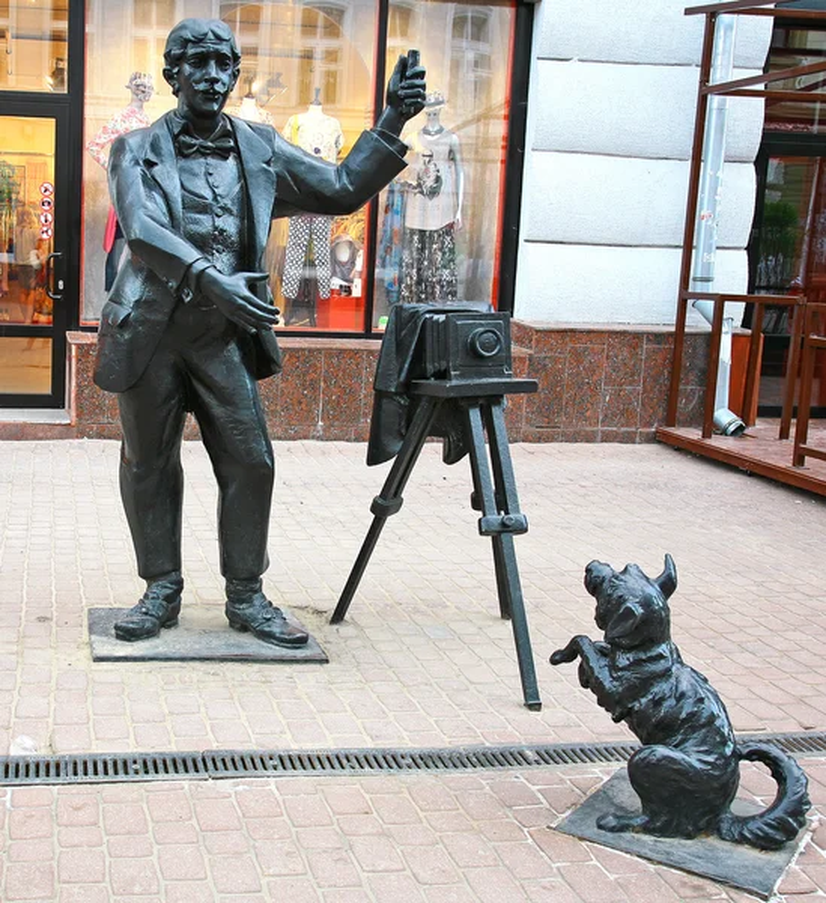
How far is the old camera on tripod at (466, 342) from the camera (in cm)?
512.9
